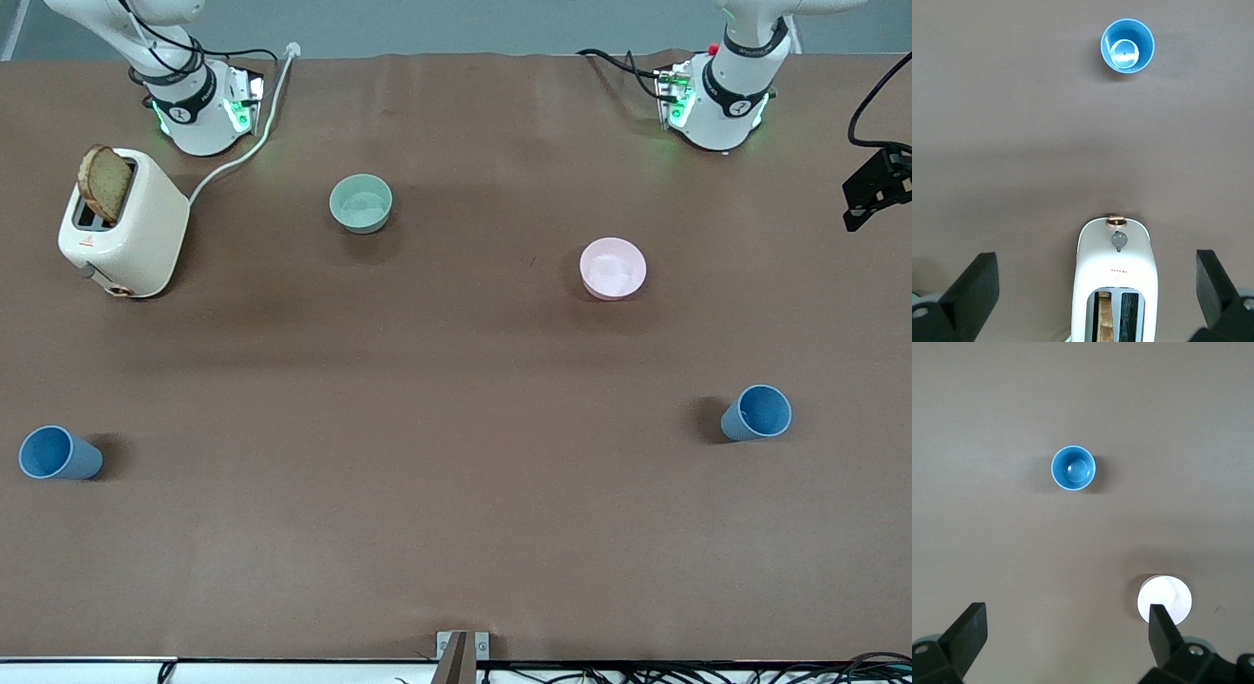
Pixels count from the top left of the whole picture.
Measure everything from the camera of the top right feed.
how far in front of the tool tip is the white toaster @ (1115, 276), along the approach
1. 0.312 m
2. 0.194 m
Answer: 1.
